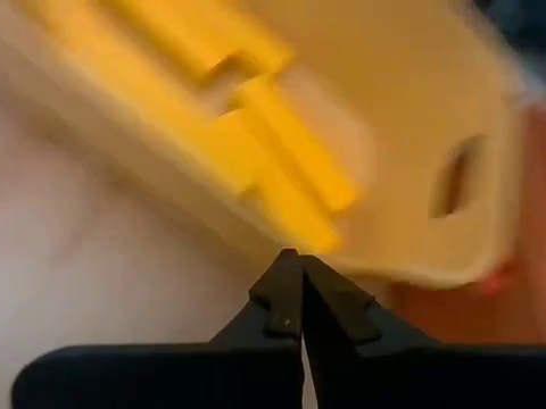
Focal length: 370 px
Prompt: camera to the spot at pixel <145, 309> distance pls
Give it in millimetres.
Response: around 128 mm

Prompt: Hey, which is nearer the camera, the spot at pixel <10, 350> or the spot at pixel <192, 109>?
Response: the spot at pixel <10, 350>

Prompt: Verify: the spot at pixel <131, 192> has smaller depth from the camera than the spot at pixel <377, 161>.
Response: yes

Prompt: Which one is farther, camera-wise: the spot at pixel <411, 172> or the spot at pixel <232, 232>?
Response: the spot at pixel <411, 172>

